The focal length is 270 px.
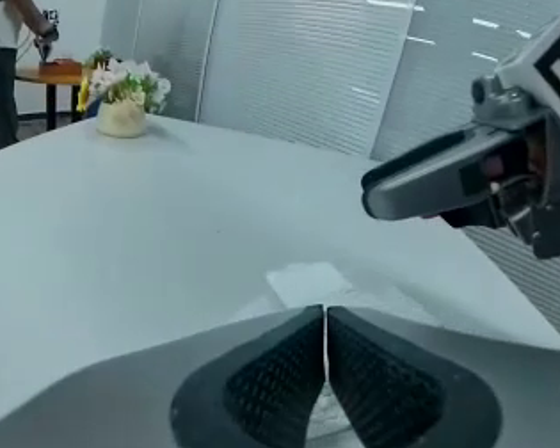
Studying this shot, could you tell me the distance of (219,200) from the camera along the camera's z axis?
47.0cm

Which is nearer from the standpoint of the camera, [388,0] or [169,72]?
[388,0]

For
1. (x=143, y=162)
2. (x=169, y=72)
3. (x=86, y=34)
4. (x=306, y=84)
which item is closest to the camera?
(x=143, y=162)

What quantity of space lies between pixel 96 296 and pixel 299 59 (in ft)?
3.765

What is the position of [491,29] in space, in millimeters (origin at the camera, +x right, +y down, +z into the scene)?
(675, -610, 553)

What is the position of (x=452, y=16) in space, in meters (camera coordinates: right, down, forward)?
(0.568, -0.684, 0.612)

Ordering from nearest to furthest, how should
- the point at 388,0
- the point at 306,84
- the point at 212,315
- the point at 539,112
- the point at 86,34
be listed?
the point at 539,112 → the point at 212,315 → the point at 388,0 → the point at 306,84 → the point at 86,34

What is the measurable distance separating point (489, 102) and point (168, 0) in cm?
229.3

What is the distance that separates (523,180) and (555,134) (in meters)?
0.035

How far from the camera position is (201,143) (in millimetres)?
706

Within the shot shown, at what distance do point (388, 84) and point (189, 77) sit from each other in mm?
1324

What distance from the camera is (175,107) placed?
177.8 centimetres

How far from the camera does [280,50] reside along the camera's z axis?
1086 millimetres

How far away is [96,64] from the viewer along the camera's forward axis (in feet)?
5.805

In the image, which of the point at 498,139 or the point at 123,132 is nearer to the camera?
the point at 498,139

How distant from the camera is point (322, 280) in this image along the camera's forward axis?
338 millimetres

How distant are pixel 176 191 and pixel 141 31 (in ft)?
7.614

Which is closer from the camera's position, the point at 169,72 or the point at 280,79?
the point at 280,79

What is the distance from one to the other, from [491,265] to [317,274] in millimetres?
342

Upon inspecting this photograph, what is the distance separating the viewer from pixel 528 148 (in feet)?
0.360

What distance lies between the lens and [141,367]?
11.4 centimetres

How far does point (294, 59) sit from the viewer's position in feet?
3.467

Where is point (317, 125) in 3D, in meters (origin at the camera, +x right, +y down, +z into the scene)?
(0.156, -0.425, 1.096)
